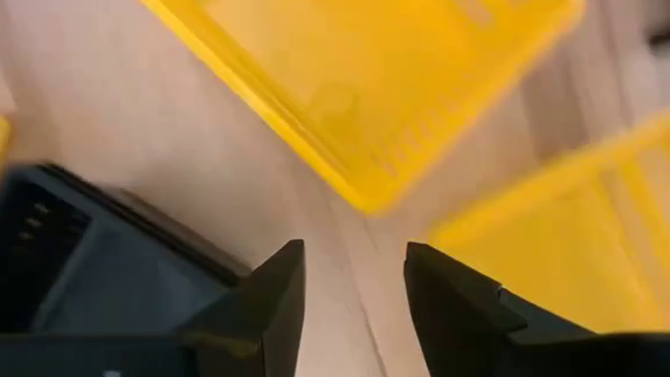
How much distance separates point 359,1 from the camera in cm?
18.7

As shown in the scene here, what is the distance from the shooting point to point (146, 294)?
0.20 meters

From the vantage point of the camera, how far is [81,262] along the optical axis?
0.638ft

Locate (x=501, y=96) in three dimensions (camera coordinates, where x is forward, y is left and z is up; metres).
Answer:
(0.196, -0.085, 0.047)

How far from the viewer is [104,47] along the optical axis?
184mm

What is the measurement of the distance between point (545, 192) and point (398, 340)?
11.2 cm

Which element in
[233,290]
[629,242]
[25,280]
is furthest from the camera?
[629,242]

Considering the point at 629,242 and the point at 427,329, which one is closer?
the point at 427,329

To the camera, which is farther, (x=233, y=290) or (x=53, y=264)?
(x=53, y=264)

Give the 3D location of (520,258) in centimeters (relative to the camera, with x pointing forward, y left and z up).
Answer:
(20.6, -10.0, -3.7)

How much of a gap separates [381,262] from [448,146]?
0.229ft

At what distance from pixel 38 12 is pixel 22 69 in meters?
0.03

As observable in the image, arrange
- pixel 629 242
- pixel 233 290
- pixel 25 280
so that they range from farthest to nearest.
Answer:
1. pixel 629 242
2. pixel 25 280
3. pixel 233 290

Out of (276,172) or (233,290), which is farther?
(276,172)

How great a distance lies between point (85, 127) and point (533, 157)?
9.09 inches

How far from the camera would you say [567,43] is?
19.5cm

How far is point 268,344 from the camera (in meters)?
0.06

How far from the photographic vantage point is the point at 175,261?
0.15m

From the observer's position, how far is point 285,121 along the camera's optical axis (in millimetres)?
188

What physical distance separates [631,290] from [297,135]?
0.20 meters

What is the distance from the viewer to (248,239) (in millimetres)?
198

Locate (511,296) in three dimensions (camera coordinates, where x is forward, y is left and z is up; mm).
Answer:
(72, -33, -20)

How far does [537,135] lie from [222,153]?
16.3 cm
